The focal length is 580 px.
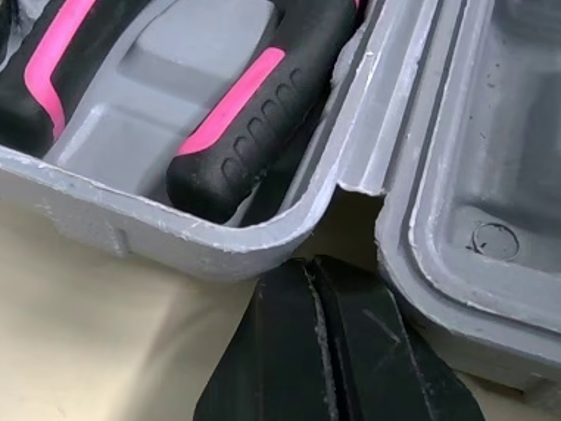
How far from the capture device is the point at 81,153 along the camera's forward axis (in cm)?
10.0

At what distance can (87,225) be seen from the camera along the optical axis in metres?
0.087

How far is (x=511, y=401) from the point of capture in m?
0.088

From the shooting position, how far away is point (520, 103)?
0.107 metres

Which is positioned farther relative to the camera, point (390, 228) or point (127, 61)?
point (127, 61)

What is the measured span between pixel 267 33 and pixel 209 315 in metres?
0.055

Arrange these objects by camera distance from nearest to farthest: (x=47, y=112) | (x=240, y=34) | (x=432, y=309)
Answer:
(x=432, y=309)
(x=47, y=112)
(x=240, y=34)

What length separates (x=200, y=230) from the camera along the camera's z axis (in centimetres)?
7.6

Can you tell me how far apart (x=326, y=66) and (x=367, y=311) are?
0.154 feet

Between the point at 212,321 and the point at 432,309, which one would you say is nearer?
the point at 432,309

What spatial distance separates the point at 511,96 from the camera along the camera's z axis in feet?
0.357

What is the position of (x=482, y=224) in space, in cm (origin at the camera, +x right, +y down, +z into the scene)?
(3.2, 0.2, 9.5)

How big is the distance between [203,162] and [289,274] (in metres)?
0.020

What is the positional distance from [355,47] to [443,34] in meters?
0.014

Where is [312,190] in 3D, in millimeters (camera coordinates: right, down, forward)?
(4, -3, 78)

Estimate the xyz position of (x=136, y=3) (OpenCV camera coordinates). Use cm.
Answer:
(-2.7, -3.9, 11.0)

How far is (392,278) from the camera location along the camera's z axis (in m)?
0.071

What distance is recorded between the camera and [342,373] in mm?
66

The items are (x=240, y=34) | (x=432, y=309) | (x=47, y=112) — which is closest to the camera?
(x=432, y=309)

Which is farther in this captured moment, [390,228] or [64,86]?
[64,86]

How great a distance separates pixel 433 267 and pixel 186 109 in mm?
55

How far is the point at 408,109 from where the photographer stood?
3.44 inches
